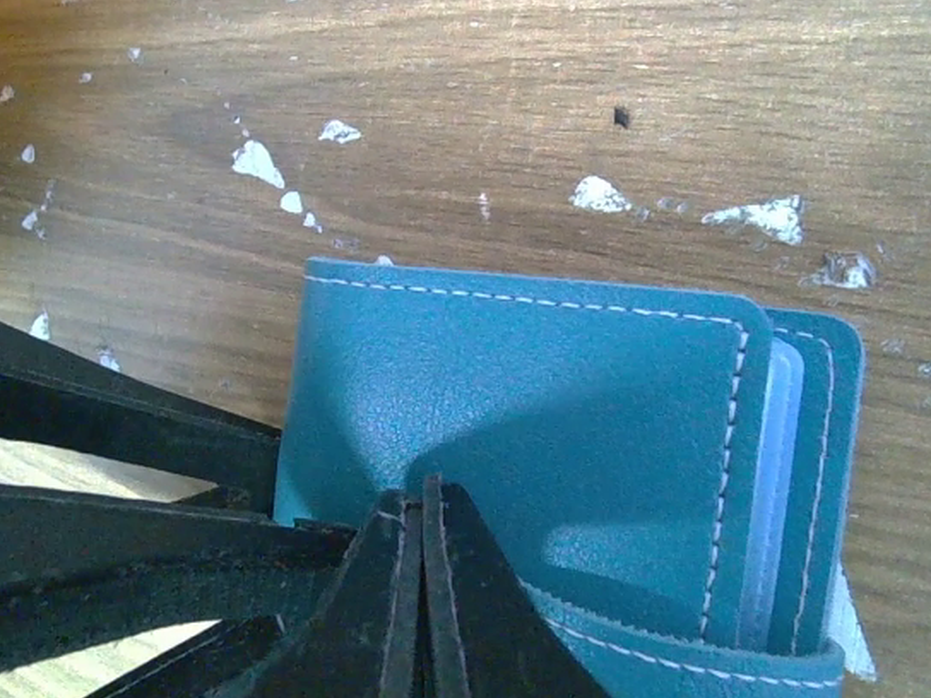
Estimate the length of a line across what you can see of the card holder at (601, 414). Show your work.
True size: about 7.9 cm
Edges: (280, 464), (843, 510)
Size in the image = sqrt((843 - 280)^2 + (510 - 464)^2) = 565 px
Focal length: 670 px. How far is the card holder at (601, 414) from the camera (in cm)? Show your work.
Distance = focal length * true size / size in the image = 670 * 7.9 / 565 = 9.4 cm
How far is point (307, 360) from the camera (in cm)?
10.2
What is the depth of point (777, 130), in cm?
9.5
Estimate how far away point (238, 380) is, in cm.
13.2
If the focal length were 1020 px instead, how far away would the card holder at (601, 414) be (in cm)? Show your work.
Distance = focal length * true size / size in the image = 1020 * 7.9 / 565 = 14.3 cm
